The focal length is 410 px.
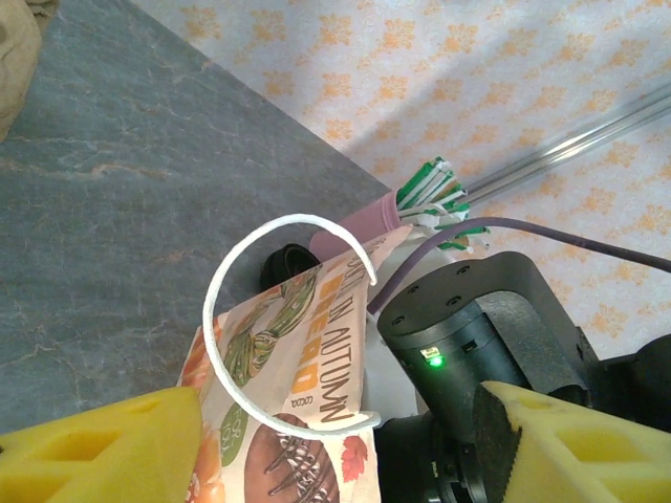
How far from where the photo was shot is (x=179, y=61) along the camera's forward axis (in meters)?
0.561

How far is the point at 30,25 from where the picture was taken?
251 mm

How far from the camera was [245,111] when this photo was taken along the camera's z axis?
628mm

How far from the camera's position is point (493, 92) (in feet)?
2.320

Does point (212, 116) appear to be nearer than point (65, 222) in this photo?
No

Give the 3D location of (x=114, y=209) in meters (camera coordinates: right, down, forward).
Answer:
(-0.215, -0.043, 0.409)

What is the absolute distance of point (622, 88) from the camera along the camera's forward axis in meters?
0.714

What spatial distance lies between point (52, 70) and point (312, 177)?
0.383m

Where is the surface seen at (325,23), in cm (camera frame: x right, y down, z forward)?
(-0.7, -32.7, 58.4)

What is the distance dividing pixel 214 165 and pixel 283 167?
13.6cm

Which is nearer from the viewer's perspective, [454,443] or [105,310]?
[454,443]

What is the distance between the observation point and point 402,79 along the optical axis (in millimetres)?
674

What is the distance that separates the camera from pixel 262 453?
207 mm

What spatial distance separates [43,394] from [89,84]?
0.320 meters

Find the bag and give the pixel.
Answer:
[305,367]

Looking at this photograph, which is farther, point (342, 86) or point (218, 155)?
point (342, 86)

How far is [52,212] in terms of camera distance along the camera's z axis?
0.363 m

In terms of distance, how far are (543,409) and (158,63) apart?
0.592 m
